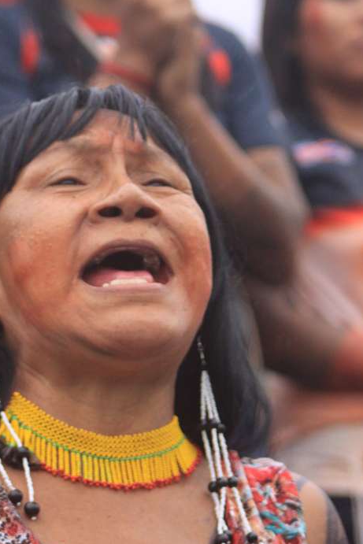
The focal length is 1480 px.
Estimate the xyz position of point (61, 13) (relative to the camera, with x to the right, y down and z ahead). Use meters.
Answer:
(-0.31, -0.66, 3.75)

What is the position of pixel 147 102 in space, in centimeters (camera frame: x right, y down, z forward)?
(-6, -31, 270)

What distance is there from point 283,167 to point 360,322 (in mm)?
435

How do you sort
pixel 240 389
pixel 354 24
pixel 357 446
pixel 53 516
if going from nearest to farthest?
1. pixel 53 516
2. pixel 240 389
3. pixel 357 446
4. pixel 354 24

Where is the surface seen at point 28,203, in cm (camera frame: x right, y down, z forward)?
(-25, -11, 245)

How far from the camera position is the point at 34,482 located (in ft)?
7.51

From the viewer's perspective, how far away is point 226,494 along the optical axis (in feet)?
8.01

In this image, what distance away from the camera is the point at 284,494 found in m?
2.49

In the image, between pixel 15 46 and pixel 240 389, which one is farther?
pixel 15 46

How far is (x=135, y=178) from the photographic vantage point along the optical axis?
100 inches

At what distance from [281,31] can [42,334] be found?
223 centimetres

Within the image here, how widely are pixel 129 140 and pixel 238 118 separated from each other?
1.27 m

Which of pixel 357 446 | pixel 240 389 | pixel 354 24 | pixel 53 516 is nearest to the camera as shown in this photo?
pixel 53 516

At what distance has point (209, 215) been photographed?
8.94 feet

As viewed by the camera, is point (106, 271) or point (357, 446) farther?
point (357, 446)

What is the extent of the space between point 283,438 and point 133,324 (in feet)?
4.30

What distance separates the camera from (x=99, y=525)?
2.26 meters

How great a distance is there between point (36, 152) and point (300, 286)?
1311 millimetres

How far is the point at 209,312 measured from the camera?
8.91 feet

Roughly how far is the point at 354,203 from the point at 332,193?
72mm

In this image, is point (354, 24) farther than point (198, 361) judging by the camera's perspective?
Yes

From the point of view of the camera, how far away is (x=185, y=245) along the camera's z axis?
2.47 metres

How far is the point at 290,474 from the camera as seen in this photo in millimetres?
2554
